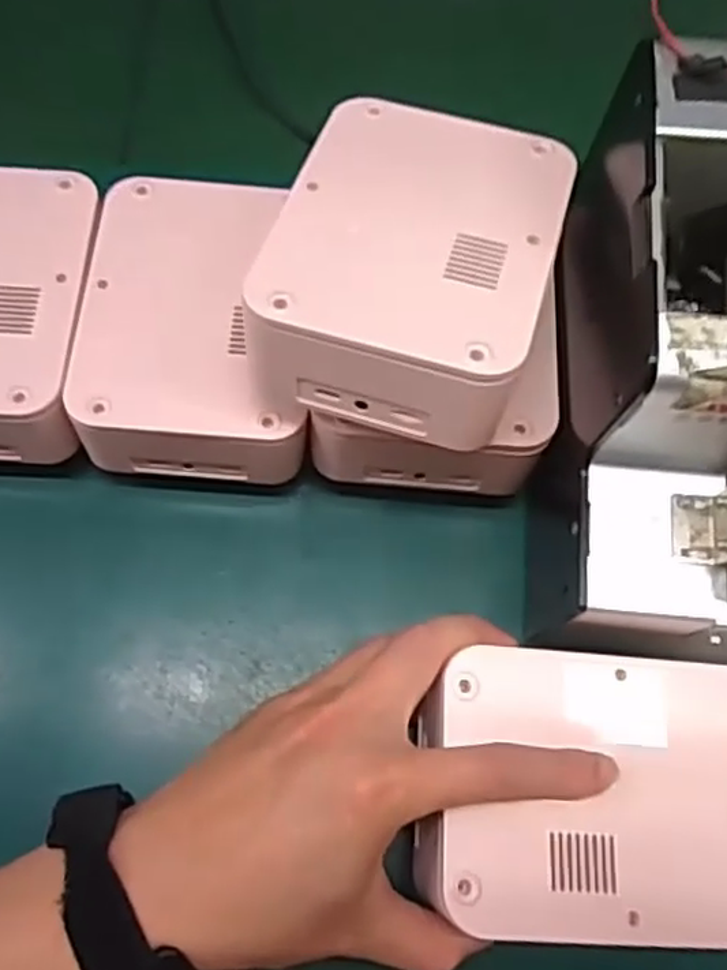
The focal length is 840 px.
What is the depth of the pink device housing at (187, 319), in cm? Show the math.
Edge pixels: (187, 181), (189, 479)
Physical span ≈ 13.4 cm
Apparent span = sqrt((189 - 187)^2 + (479 - 181)^2) = 298 px
Distance = focal length * physical span / apparent span = 840 * 13.4 / 298 = 37.8 cm
